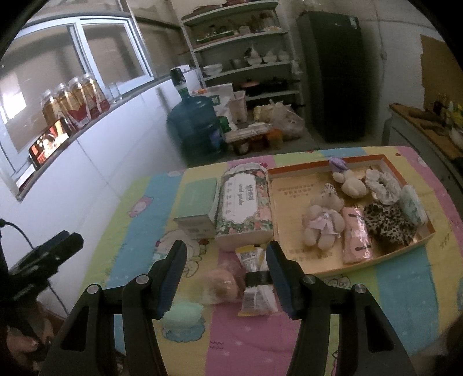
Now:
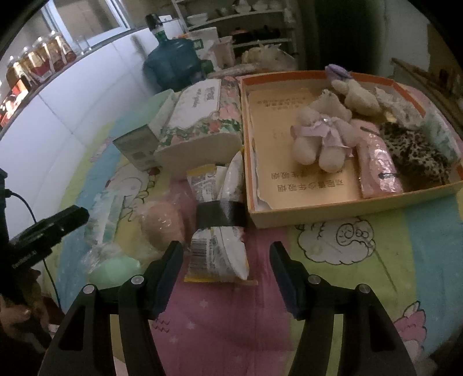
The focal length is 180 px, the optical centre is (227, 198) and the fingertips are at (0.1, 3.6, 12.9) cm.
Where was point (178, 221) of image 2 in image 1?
[235, 282]
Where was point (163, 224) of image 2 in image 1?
[227, 284]
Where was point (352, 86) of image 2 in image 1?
[347, 177]
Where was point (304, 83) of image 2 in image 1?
[312, 170]
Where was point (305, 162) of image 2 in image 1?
[310, 244]
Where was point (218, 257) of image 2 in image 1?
[261, 301]
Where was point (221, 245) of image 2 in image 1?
[263, 295]
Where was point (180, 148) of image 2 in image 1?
[234, 236]
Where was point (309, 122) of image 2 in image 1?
[314, 217]
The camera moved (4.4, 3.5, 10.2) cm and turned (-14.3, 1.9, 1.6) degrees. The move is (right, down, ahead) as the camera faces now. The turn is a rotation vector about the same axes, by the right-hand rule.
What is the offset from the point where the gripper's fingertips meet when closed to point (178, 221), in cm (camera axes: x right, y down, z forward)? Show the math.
Match in image 1: (235, 282)
Lens distortion: too large to triangulate
Depth ≈ 14.0 cm
Right of the camera ≈ -4.0 cm
Down from the camera ≈ 1.9 cm
Offset = (right, down, depth) - fingertips = (-4.0, 1.9, 14.0) - (0.1, 3.6, 12.9) = (-4.1, -1.7, 1.1) cm
Between the fingers? maybe
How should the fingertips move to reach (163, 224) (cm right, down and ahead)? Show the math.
Match in image 1: (227, 284)
Lens distortion: small
With the camera's turn undone = (227, 284) rotated by (14.3, -1.9, -1.6) degrees = (223, 234)
Shift in x = 223 - 163 = 60 px
Pixels from centre = 223 - 227 = -4 px
Depth = (focal length × move right - pixels from centre × move ahead) / shift = (180 × 4.4 - (-4) × 10.2) / 60 = (792 - (-40.8)) / 60 = 832.8 / 60 = 13.9 cm
Right of the camera ≈ -5.2 cm
Down from the camera ≈ 2.2 cm
Offset = (right, down, depth) - fingertips = (-5.2, 2.2, 13.9) - (0.1, 3.6, 12.9) = (-5.3, -1.4, 1.0) cm
Between the fingers? no
